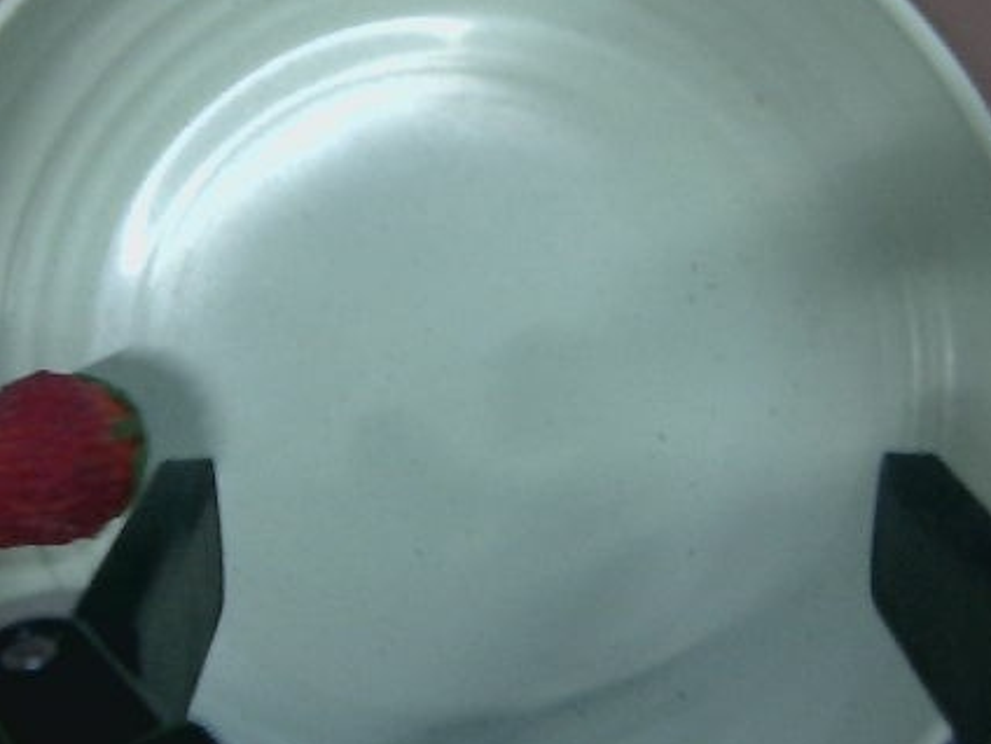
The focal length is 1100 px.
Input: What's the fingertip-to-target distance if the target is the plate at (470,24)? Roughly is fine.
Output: 8 centimeters
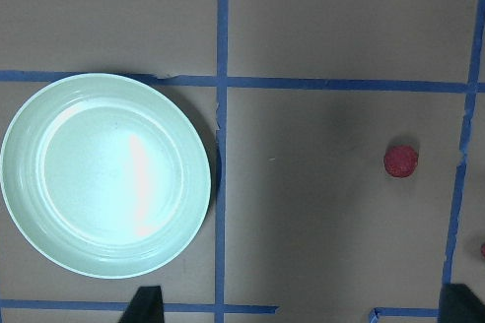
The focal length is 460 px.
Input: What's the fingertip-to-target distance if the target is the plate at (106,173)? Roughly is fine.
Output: 34 centimeters
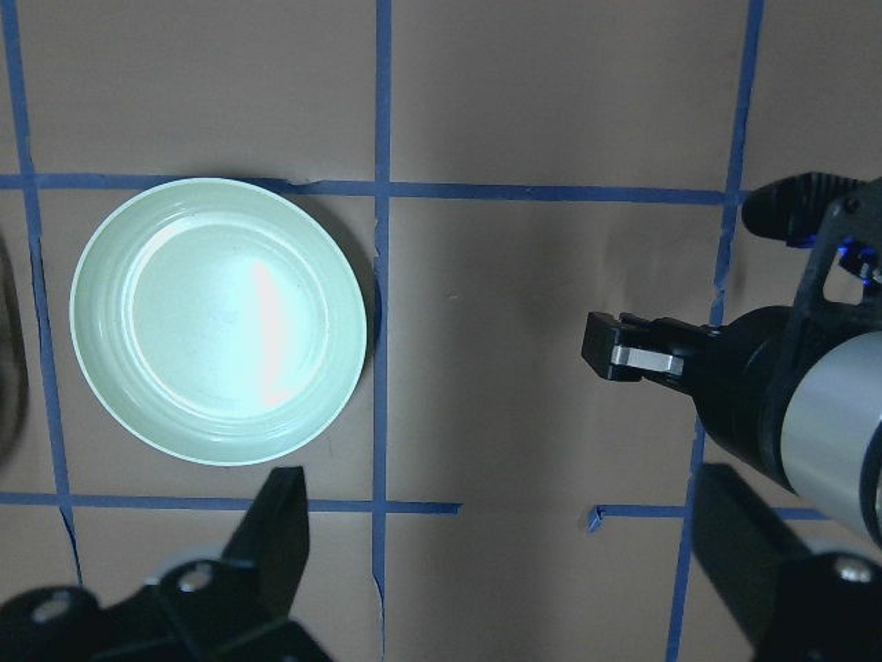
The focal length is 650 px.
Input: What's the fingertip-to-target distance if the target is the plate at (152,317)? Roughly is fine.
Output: 36 centimeters
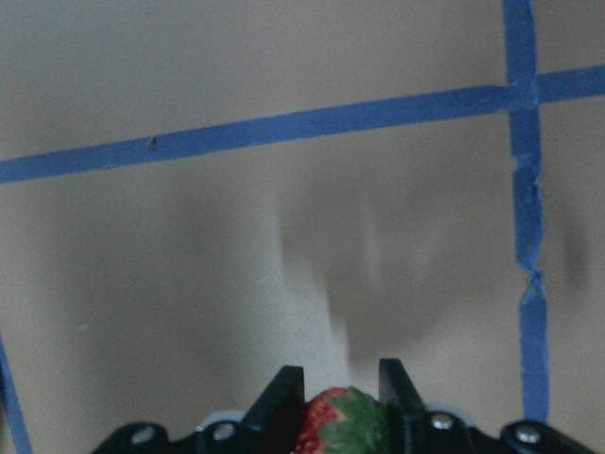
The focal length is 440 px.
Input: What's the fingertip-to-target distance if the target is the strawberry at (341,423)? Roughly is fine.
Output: 4 centimeters
